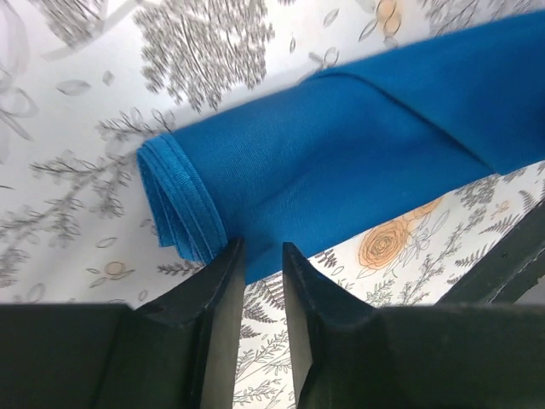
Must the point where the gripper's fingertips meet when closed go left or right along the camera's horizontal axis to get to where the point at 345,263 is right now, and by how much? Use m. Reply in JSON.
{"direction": "right", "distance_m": 0.051}

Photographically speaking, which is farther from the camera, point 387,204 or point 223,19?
point 387,204

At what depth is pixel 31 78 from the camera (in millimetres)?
105

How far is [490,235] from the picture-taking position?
268mm

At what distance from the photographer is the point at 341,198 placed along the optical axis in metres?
0.166

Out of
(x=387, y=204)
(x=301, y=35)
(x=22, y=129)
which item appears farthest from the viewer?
(x=387, y=204)

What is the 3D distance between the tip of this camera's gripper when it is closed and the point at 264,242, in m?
0.004

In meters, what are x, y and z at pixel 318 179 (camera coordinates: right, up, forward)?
(0.024, 0.013, 0.153)

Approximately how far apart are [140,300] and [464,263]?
251 mm

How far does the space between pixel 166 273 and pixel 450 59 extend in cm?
16.9

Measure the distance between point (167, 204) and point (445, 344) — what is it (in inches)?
4.57

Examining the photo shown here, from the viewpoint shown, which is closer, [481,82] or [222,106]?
[222,106]

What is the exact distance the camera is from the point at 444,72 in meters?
0.157

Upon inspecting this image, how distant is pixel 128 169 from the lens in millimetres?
130

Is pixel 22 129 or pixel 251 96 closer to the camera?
pixel 22 129

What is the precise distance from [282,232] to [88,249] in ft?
0.275

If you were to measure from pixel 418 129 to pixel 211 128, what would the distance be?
0.102 metres

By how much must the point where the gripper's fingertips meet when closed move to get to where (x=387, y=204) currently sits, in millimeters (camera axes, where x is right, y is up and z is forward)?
(68, 20, 33)

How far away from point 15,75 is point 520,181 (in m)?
0.307

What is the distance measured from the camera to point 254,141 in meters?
0.130

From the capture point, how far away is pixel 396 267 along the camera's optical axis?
0.771 ft

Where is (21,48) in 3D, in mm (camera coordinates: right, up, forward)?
(-74, 49, 101)

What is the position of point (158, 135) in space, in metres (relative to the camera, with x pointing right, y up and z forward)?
(-0.039, 0.027, 0.123)

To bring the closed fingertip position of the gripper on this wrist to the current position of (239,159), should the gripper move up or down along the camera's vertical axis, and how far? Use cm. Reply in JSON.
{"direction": "up", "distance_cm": 3.6}

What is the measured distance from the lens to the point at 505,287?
12.90 inches

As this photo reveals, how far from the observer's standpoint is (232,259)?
11.5 centimetres

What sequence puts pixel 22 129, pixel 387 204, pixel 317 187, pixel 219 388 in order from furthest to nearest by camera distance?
1. pixel 387 204
2. pixel 317 187
3. pixel 22 129
4. pixel 219 388
